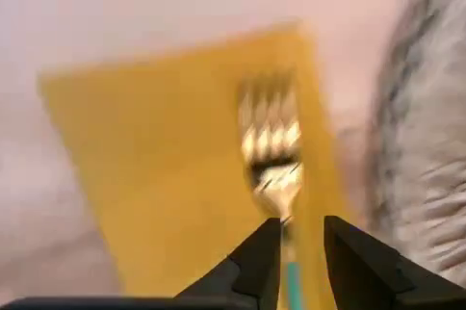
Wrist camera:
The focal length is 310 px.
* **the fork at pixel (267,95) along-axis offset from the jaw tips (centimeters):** 5.9
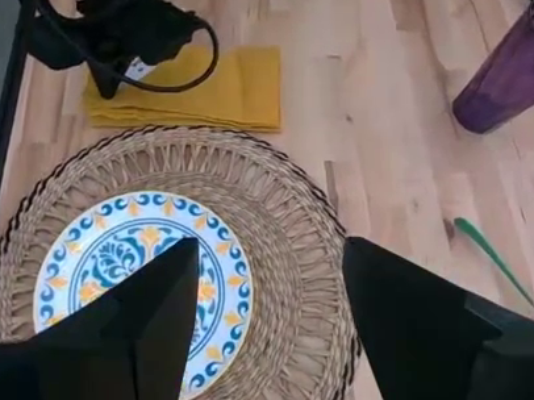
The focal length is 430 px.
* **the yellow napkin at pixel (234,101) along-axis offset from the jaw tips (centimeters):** 42.0
